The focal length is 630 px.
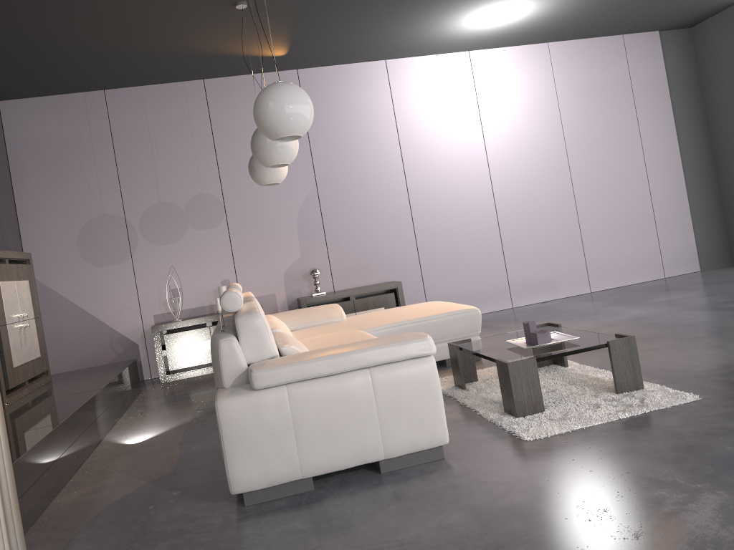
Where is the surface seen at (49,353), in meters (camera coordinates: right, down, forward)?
(-3.15, 1.09, 6.29)

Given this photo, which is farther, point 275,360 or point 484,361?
point 484,361

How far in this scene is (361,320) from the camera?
4828 mm

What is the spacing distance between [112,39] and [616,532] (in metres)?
5.09

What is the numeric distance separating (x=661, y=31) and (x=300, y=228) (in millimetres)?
5093

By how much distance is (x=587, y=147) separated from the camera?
7540 millimetres

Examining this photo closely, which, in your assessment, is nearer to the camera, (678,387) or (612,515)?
(612,515)

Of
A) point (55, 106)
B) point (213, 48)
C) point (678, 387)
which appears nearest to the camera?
point (678, 387)

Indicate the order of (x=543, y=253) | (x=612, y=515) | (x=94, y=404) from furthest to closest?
(x=543, y=253), (x=94, y=404), (x=612, y=515)

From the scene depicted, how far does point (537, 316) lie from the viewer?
634cm

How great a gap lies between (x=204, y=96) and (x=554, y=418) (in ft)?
16.8

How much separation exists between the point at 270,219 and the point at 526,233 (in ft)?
9.62

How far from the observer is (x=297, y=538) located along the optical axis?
7.12ft

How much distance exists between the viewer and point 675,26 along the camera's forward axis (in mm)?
7751

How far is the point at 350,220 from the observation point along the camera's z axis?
695 centimetres

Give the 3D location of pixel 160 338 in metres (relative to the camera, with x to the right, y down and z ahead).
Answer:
(-2.00, 0.92, 6.17)

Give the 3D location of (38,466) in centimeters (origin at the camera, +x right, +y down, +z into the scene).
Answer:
(-152, 103, 293)

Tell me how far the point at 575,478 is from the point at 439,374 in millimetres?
2140

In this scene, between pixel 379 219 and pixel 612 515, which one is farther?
pixel 379 219

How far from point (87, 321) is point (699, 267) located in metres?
7.05

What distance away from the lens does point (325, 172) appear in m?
6.91

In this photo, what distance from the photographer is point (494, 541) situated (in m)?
1.92

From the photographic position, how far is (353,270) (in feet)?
22.7
